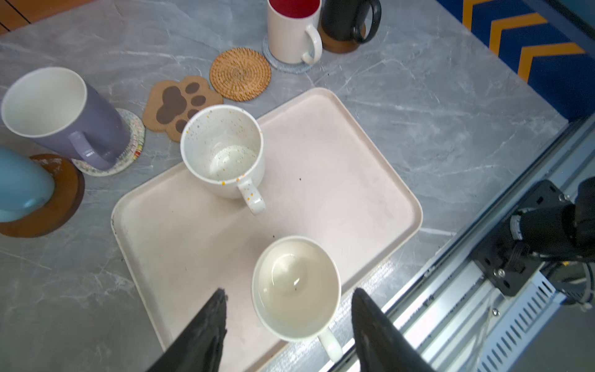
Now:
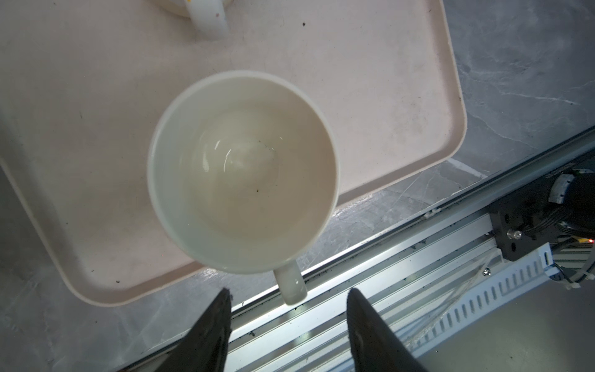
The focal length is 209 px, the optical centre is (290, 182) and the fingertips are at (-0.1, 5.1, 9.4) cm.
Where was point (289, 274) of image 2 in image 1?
[328, 339]
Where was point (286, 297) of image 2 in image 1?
[330, 354]
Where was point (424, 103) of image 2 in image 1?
[388, 199]
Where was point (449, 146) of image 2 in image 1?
[416, 220]
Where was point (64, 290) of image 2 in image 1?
out of view
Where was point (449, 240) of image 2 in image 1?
[452, 291]
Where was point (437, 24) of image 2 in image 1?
[376, 154]
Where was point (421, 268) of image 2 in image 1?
[440, 321]
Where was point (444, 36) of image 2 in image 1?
[382, 158]
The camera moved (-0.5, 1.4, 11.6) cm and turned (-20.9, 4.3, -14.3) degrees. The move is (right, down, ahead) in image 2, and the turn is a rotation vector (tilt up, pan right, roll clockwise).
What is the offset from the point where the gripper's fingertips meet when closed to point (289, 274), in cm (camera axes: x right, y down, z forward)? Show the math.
Same point in image 1: (328, 339)
Lens distortion: small, but non-square pixels can throw off triangulation
Depth by eye ≈ 10.7 cm
Right of the camera ≈ 0.0 cm
Down from the camera ≈ 4.4 cm
From the fingertips = (right, down, depth) − fingertips = (0.0, 4.4, 10.7) − (-0.1, 5.1, 9.4) = (0.1, -0.7, 1.3) cm
Between the fingers? maybe
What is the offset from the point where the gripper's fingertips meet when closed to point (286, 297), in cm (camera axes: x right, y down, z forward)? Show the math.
Same point in image 1: (330, 354)
Lens distortion: small, but non-square pixels can throw off triangulation
Depth by eye ≈ 10.9 cm
Right of the camera ≈ -0.2 cm
Down from the camera ≈ 5.6 cm
From the fingertips = (right, down, depth) − fingertips = (-0.2, 5.6, 10.9) − (-0.1, 5.1, 9.4) = (-0.1, 0.5, 1.5) cm
Between the fingers? maybe
